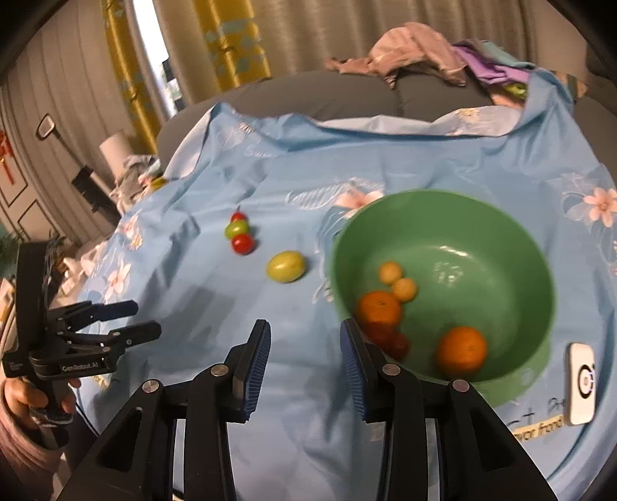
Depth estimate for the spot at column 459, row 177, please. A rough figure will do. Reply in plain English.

Maybe 36 cm.

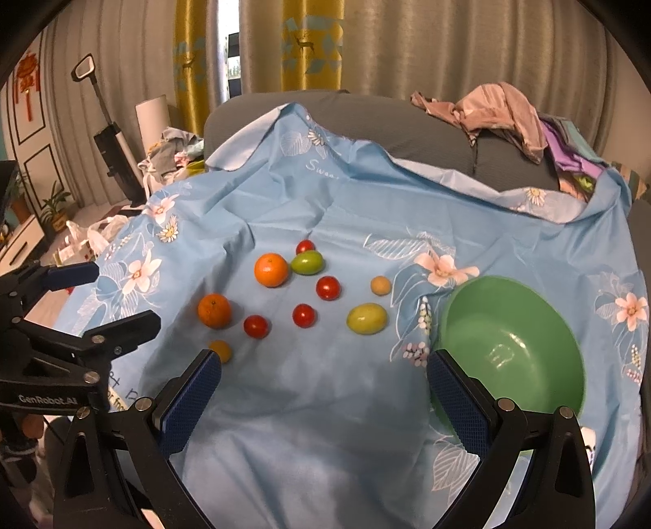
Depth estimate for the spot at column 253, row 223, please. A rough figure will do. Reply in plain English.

Maybe 39 cm.

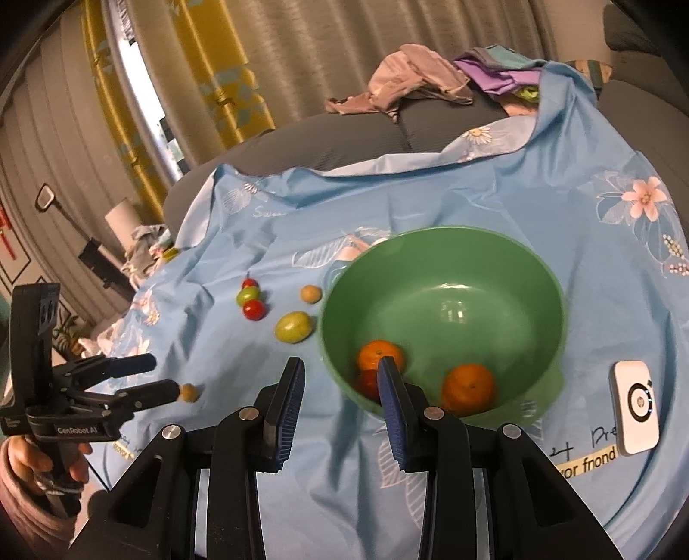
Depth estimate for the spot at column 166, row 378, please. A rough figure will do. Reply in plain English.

Maybe 31 cm.

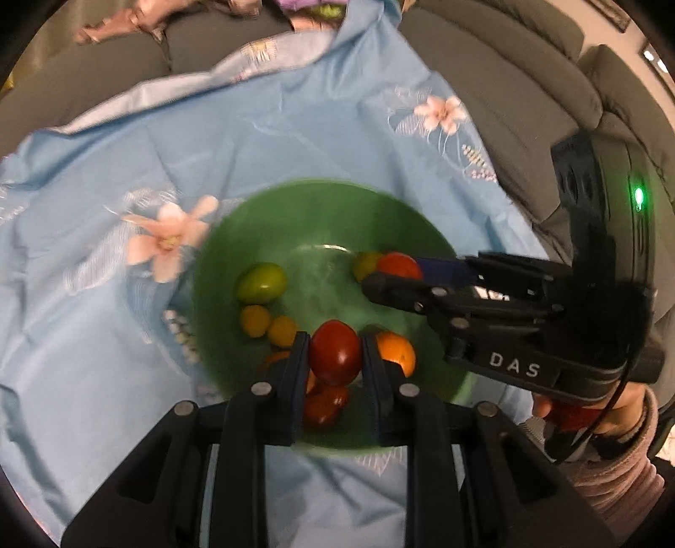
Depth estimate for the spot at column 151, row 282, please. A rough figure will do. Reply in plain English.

Maybe 17 cm.

